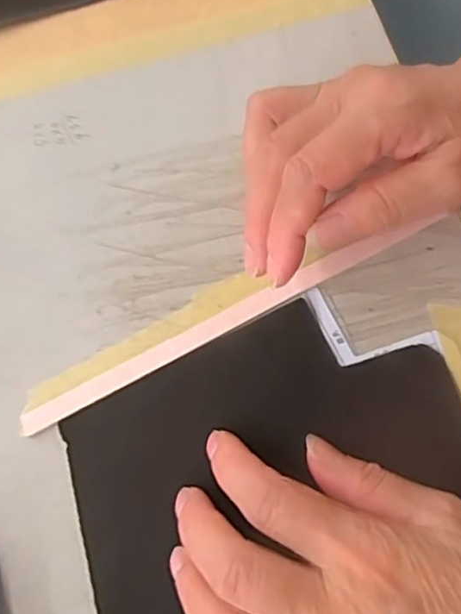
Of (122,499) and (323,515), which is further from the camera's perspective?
(122,499)

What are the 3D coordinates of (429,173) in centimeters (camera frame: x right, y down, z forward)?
(7.9, -5.3, 21.9)

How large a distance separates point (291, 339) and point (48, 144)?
0.161 meters

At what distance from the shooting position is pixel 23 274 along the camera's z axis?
0.991ft

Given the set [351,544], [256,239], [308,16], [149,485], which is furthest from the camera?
[308,16]

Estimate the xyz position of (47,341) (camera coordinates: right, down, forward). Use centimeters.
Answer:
(-8.4, 1.4, 29.5)

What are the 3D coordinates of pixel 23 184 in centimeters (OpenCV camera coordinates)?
(-10.4, -6.4, 30.8)

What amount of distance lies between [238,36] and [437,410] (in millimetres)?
218

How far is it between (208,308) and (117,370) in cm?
5.0

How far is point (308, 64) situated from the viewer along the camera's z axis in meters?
0.299

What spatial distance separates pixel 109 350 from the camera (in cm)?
29.0

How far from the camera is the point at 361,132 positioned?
8.36 inches

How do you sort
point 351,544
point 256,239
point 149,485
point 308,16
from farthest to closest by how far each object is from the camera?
point 308,16 > point 149,485 > point 256,239 > point 351,544

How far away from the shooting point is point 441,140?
22.1 cm

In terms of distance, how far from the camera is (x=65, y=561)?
0.900 ft

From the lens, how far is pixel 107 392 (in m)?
0.286

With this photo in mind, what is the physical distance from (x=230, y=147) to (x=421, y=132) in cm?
11.0

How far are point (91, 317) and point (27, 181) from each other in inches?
3.15

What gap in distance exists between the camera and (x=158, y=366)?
0.284m

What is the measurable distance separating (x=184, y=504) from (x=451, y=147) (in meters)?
0.183

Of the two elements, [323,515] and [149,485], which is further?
[149,485]

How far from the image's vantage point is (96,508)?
27.6 cm
